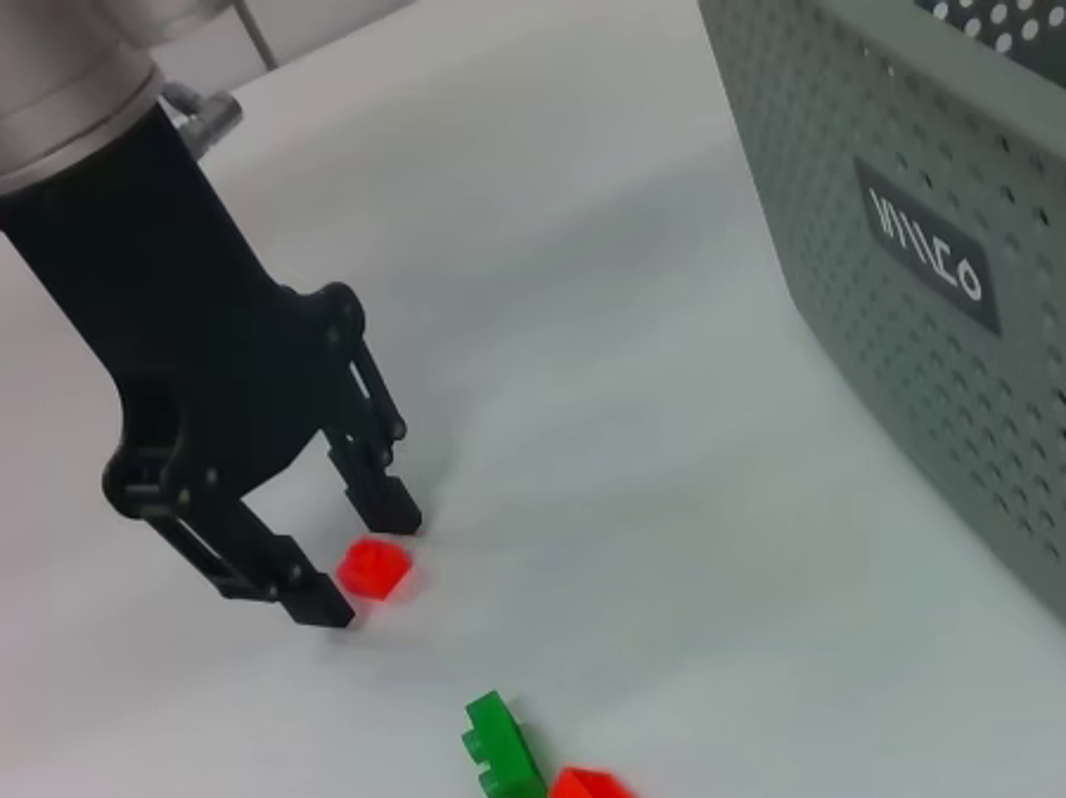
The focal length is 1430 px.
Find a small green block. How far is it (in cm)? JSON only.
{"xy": [493, 739], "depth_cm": 36.1}
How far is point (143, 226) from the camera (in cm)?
32.2
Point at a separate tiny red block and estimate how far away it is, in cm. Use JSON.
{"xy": [373, 567], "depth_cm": 42.4}
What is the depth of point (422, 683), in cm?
40.1
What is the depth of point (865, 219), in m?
0.325
